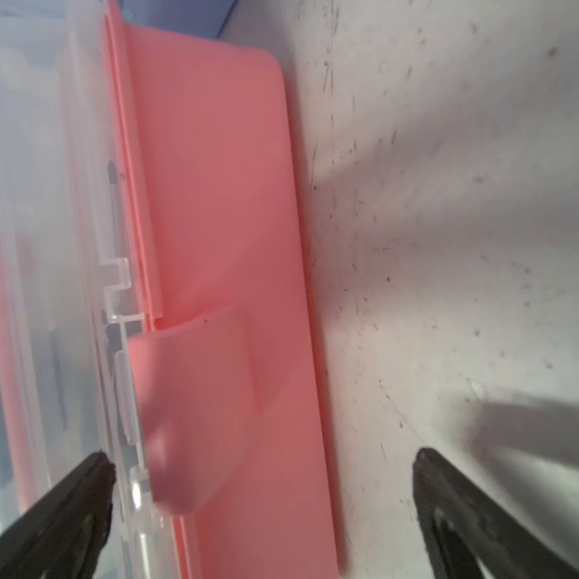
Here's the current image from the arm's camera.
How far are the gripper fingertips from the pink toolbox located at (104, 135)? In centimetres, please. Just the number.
10.6
